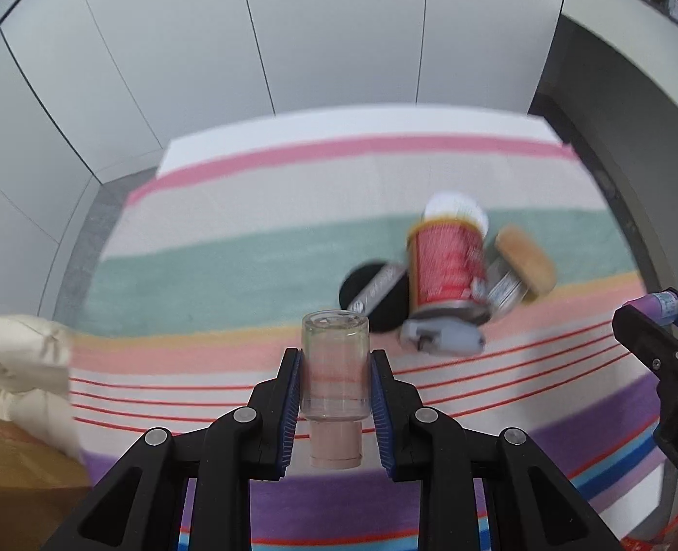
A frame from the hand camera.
Q1. what depth is the point at <263, 270> at
[cm] Return JSON.
A1. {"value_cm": 23.4}

Q2. Between the point at <263, 270> and the point at <500, 153>, how far is it, in cm? Return JSON.
A2. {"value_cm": 28.7}

Q3. I need to know if the point at <501, 281> is closer than 40 centimeters to the camera. Return JSON.
A3. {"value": true}

Q4. Range to the point at <233, 345>, in cm? Return JSON.
A4. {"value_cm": 20.7}

Q5. distance camera the point at <500, 153>
[cm] Return JSON.
A5. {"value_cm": 28.8}

Q6. Give me the range from the camera to the point at <410, 189>. [cm] Return JSON.
A6. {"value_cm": 26.5}

